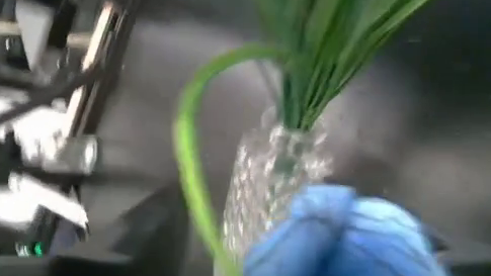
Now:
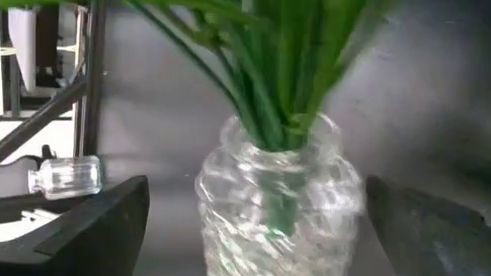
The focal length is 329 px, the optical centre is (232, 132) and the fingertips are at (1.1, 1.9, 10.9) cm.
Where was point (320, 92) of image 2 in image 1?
[327, 99]
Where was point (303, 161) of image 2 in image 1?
[305, 139]
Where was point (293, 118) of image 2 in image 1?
[308, 111]
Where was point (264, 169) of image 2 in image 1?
[283, 137]
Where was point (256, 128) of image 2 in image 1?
[285, 115]
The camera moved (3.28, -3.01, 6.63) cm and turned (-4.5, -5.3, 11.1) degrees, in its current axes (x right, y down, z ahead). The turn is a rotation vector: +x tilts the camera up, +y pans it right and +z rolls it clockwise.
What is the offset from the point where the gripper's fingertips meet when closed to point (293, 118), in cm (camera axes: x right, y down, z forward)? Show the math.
In image 1: (308, 111)
Lens distortion: small
With the camera's turn undone = (308, 111) rotated by (4.5, 5.3, -11.1) degrees = (333, 66)
Disparity in y = 66 - 118 = -52 px
Pixels from centre = 66 - 132 = -66 px
Depth = (focal length * move down - pixels from centre * move ahead) / disparity = (329 * (-3.01) - (-66) * 6.63) / (-52) = (-990.29 - (-437.58)) / (-52) = -552.71 / (-52) = 10.6 cm
Right of the camera = (x - centre x) * depth / focal length = (293 - 232) * 10.6 / 329 = 2.0 cm
Down from the camera = (y - centre y) * depth / focal length = (118 - 132) * 10.6 / 329 = -0.5 cm
Offset = (right, down, depth) - fingertips = (2.0, -0.5, 10.6) - (1.1, 1.9, 10.9) = (0.9, -2.4, -0.3) cm
Would closing now pinch that exact spot? no
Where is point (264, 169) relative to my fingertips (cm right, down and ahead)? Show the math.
In image 1: (283, 137)
Lens distortion: small
With the camera's turn undone = (283, 137) rotated by (4.5, 5.3, -11.1) degrees = (312, 98)
Disparity in y = 98 - 169 = -71 px
Pixels from centre = 98 - 132 = -34 px
Depth = (focal length * move down - pixels from centre * move ahead) / disparity = (329 * (-3.01) - (-34) * 6.63) / (-71) = (-990.29 - (-225.42)) / (-71) = -764.87 / (-71) = 10.8 cm
Right of the camera = (x - centre x) * depth / focal length = (264 - 232) * 10.8 / 329 = 1.1 cm
Down from the camera = (y - centre y) * depth / focal length = (169 - 132) * 10.8 / 329 = 1.2 cm
Offset = (right, down, depth) - fingertips = (1.1, 1.2, 10.8) - (1.1, 1.9, 10.9) = (0.0, -0.7, -0.1) cm
Would closing now pinch that exact spot? yes
